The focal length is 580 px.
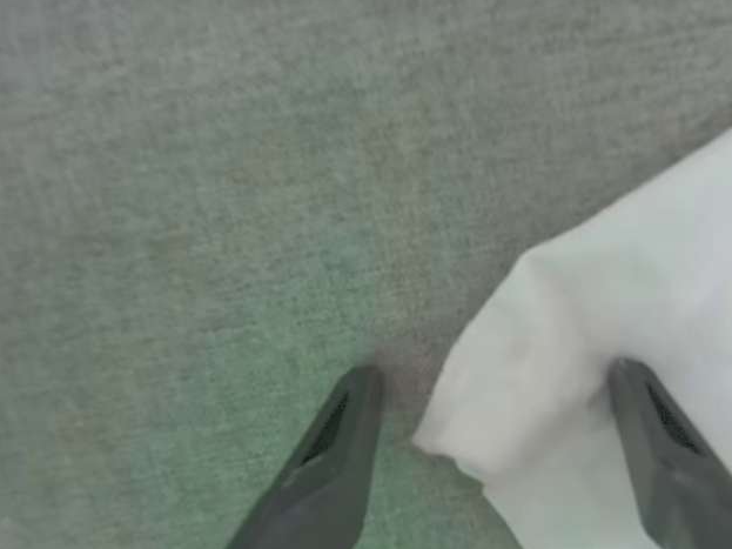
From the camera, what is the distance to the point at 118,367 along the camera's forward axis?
0.122 meters

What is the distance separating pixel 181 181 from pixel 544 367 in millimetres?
72

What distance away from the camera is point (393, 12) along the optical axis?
100 millimetres

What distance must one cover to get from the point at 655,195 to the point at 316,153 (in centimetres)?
5.9

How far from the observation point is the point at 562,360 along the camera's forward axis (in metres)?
0.097

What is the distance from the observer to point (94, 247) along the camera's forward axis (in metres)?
0.119

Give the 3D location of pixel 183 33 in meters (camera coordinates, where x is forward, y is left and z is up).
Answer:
(0.109, 0.030, 0.041)

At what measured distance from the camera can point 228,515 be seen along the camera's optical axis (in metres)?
0.121

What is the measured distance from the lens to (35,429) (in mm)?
128

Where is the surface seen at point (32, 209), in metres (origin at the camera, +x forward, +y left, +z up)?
(0.121, 0.059, 0.012)

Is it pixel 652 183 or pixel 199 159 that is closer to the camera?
pixel 652 183

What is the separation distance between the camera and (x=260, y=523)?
0.237 ft

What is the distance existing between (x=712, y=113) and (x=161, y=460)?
12.1 cm

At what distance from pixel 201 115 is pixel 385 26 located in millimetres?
36

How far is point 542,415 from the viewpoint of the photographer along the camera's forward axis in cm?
9.9

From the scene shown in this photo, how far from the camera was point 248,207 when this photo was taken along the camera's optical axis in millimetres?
111

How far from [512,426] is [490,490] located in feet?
0.046

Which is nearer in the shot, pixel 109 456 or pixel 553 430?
pixel 553 430

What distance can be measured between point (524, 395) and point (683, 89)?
6.0cm

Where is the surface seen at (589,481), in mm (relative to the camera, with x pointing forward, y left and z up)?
(99, -40, -38)

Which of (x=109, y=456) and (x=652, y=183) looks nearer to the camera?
(x=652, y=183)
